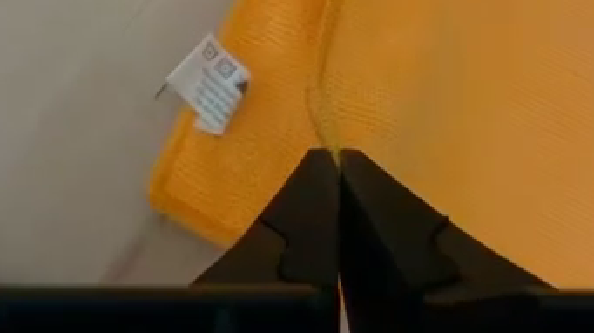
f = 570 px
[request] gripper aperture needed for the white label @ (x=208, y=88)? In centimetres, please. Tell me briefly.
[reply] In reality, the white label @ (x=208, y=88) is 2.4cm wide.
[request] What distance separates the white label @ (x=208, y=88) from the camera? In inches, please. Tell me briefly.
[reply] In camera coordinates, the white label @ (x=208, y=88) has a depth of 6.9in.
